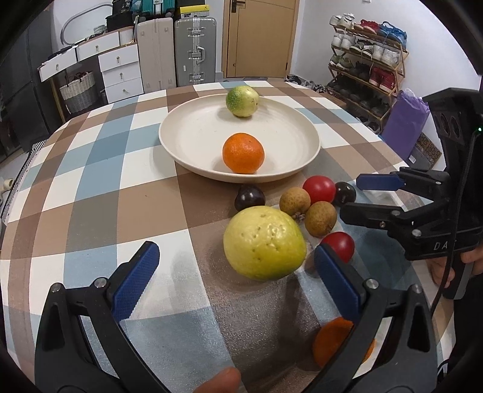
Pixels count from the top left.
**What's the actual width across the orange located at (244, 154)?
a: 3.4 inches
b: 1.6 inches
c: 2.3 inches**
b

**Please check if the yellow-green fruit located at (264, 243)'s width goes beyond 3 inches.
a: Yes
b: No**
b

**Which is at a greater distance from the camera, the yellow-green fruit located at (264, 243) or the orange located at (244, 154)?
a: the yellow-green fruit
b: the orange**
b

